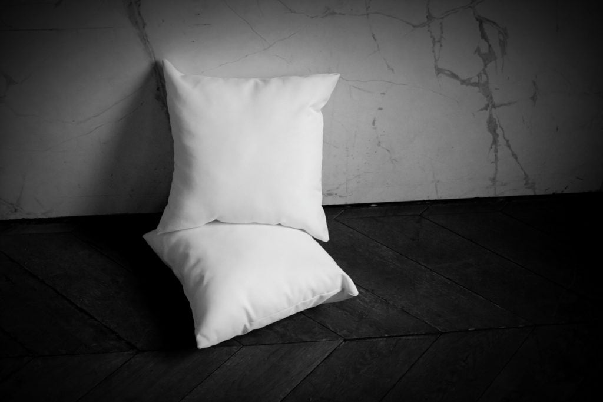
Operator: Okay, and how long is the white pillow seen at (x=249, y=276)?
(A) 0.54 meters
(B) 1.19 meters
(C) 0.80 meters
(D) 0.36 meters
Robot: (A)
